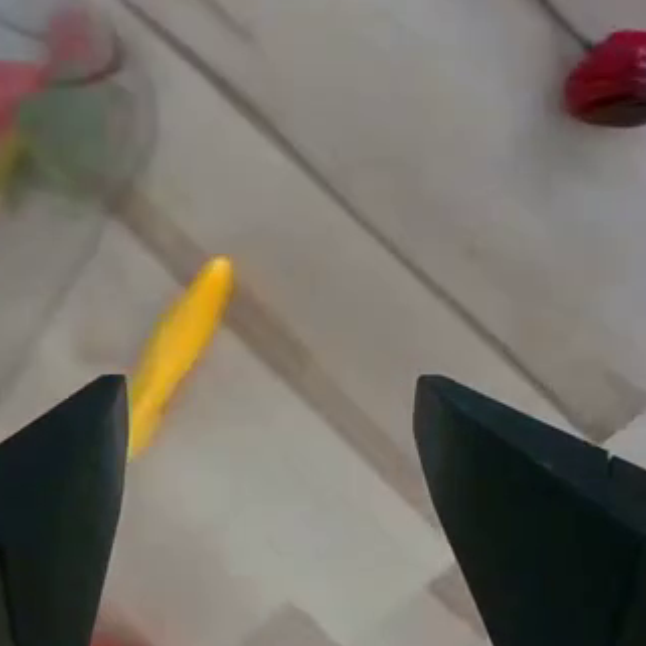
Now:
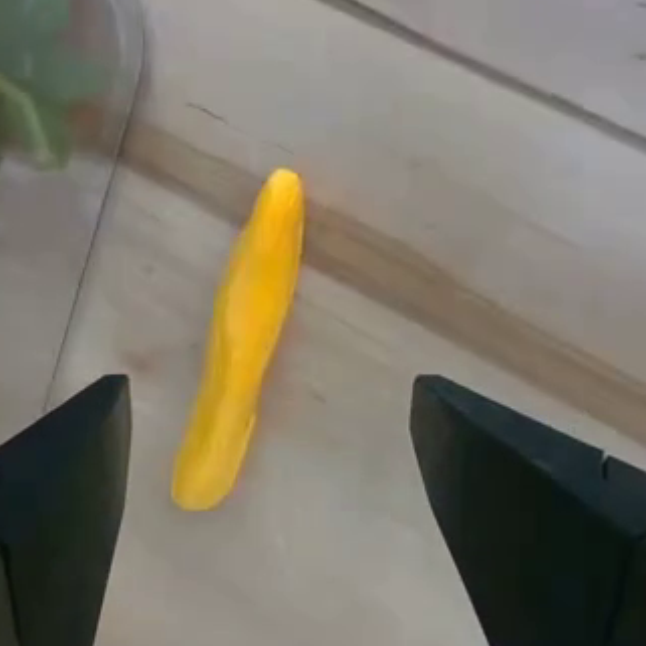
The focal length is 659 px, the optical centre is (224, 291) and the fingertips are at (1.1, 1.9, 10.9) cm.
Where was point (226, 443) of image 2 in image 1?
[138, 426]
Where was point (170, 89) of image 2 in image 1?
[159, 174]
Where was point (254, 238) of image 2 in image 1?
[190, 298]
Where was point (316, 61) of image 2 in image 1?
[263, 187]
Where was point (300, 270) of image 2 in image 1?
[216, 327]
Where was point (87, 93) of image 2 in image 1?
[102, 158]
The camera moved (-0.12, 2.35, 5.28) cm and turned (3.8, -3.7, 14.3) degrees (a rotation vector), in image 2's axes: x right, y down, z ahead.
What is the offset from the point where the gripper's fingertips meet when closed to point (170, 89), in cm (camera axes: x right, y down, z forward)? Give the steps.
In image 1: (159, 174)
Lens distortion: small
With the camera's turn undone = (159, 174) rotated by (-3.8, 3.7, -14.3) degrees = (181, 233)
Shift in y = 233 - 89 = 144 px
Pixels from centre = 233 - 291 = -58 px
Depth = (focal length * move down - pixels from centre * move ahead) / shift = (659 * 2.35 - (-58) * 5.28) / 144 = (1548.65 - (-306.24)) / 144 = 1854.89 / 144 = 12.9 cm
Right of the camera = (x - centre x) * depth / focal length = (170 - 224) * 12.9 / 659 = -1.1 cm
Down from the camera = (y - centre y) * depth / focal length = (89 - 291) * 12.9 / 659 = -4.0 cm
Offset = (right, down, depth) - fingertips = (-1.1, -4.0, 12.9) - (1.1, 1.9, 10.9) = (-2.2, -5.9, 2.0) cm
Between the fingers? no
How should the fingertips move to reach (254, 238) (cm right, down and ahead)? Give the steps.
In image 1: (190, 298)
Lens distortion: small
With the camera's turn undone = (190, 298) rotated by (-3.8, 3.7, -14.3) degrees = (240, 344)
Shift in y = 344 - 238 = 106 px
Pixels from centre = 344 - 291 = 53 px
Depth = (focal length * move down - pixels from centre * move ahead) / shift = (659 * 2.35 - 53 * 5.28) / 106 = (1548.65 - 279.84) / 106 = 1268.81 / 106 = 12.0 cm
Right of the camera = (x - centre x) * depth / focal length = (254 - 224) * 12.0 / 659 = 0.5 cm
Down from the camera = (y - centre y) * depth / focal length = (238 - 291) * 12.0 / 659 = -1.0 cm
Offset = (right, down, depth) - fingertips = (0.5, -1.0, 12.0) - (1.1, 1.9, 10.9) = (-0.6, -2.9, 1.1) cm
Between the fingers? no
